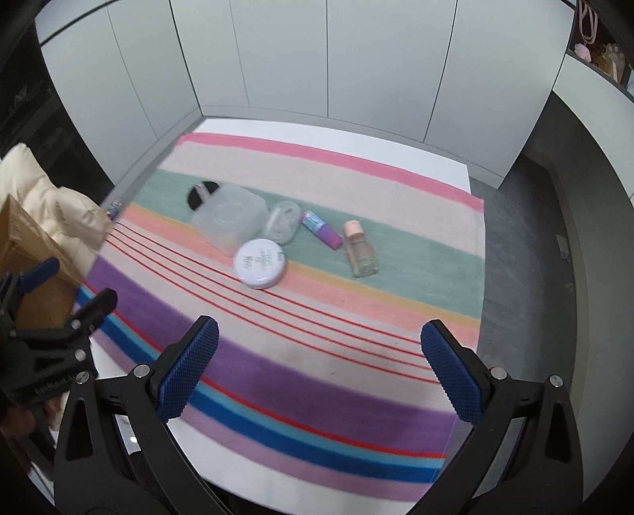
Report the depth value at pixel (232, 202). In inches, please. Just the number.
11.4
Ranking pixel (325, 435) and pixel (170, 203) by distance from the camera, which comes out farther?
pixel (170, 203)
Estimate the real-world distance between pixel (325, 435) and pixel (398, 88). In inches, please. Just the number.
42.6
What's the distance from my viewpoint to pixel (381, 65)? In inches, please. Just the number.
29.0
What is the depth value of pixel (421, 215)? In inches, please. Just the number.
11.9
